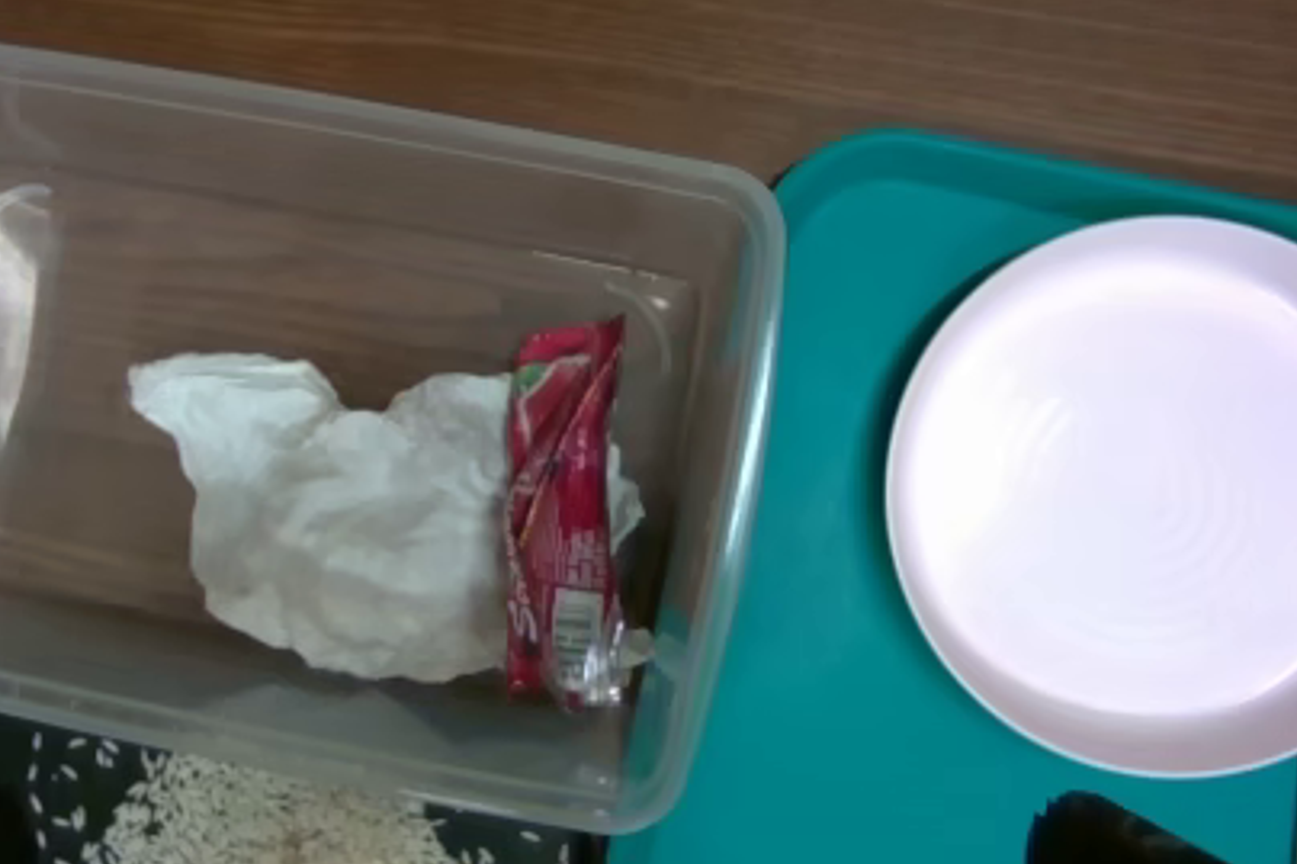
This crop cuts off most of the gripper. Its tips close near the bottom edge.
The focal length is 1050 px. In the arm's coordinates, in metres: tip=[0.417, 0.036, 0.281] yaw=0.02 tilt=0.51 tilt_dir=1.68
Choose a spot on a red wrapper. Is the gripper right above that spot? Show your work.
Red wrapper: at (566, 367)
Where the gripper would land: (570, 600)
Gap right in the picture ≈ -0.002 m
Gap up in the picture ≈ 0.078 m
Picture right, in the arm's axes = (cos(yaw), sin(yaw)) = (cos(0.02), sin(0.02)) = (1.000, 0.020)
Picture up, in the arm's axes = (-sin(yaw), cos(yaw)) = (-0.020, 1.000)
Move = gap right × picture right + gap up × picture up = -0.002 × (1.000, 0.020) + 0.078 × (-0.020, 1.000) = (-0.004, 0.078) m
Target = tip + move = (0.417, 0.036) + (-0.004, 0.078) = (0.413, 0.114) m
Length of the move = √((-0.004)² + 0.078²) = 0.078 m
Lined up (within 0.02 m)? 0.078 ≥ 0.02, so no
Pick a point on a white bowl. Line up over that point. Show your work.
White bowl: at (1179, 483)
Where the gripper would land: (570, 600)
Gap right in the picture ≈ 0.213 m
Gap up in the picture ≈ 0.042 m
Picture right, in the arm's axes = (cos(yaw), sin(yaw)) = (cos(0.02), sin(0.02)) = (1.000, 0.020)
Picture up, in the arm's axes = (-sin(yaw), cos(yaw)) = (-0.020, 1.000)
Move = gap right × picture right + gap up × picture up = 0.213 × (1.000, 0.020) + 0.042 × (-0.020, 1.000) = (0.212, 0.046) m
Target = tip + move = (0.417, 0.036) + (0.212, 0.046) = (0.629, 0.082) m
Length of the move = √(0.212² + 0.046²) = 0.217 m
Already lined up (within 0.02 m)? 0.217 ≥ 0.02, so no
